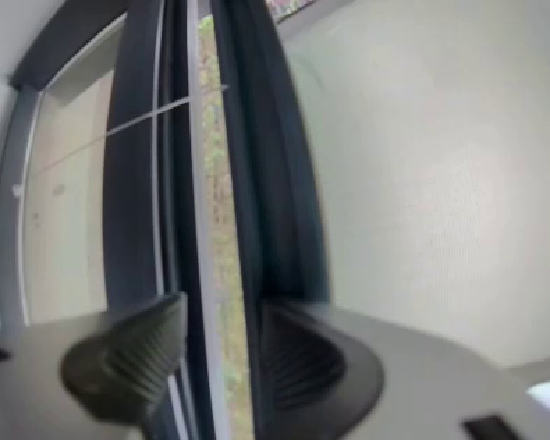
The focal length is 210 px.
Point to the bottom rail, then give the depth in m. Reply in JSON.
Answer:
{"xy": [185, 96], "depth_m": 0.141}

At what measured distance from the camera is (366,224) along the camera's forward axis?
0.385 m

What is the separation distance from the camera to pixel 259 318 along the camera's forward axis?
0.113 metres

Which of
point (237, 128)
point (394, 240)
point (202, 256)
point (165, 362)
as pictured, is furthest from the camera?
point (394, 240)

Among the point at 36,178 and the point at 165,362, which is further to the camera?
the point at 36,178

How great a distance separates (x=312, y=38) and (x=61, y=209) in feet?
2.790

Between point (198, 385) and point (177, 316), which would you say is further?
point (198, 385)

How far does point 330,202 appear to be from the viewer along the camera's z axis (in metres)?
0.414

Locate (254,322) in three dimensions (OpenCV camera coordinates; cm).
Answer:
(-1.0, 5.8, 11.5)

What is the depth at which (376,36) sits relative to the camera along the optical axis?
33.9cm

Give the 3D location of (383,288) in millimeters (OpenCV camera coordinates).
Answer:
(196, 123, 371)

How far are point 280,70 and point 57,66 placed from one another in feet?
2.382

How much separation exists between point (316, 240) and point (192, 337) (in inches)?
4.32

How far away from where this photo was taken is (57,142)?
1.427 ft

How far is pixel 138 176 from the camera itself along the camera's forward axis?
0.416ft

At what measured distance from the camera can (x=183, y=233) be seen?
135mm

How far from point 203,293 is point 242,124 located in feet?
0.385

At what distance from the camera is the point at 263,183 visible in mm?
120
